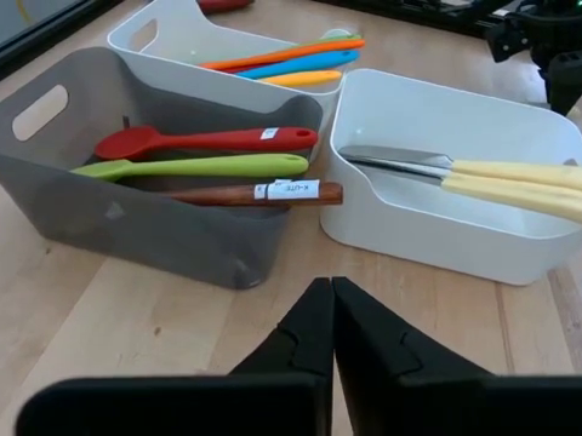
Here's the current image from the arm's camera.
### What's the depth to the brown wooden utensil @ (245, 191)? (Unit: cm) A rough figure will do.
about 21 cm

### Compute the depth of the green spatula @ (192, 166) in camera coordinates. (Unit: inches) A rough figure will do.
about 10 in

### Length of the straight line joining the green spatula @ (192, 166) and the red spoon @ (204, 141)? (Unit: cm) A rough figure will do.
about 4 cm

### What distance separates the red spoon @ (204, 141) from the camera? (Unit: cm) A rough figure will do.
about 28 cm

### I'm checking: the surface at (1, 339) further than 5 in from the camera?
yes

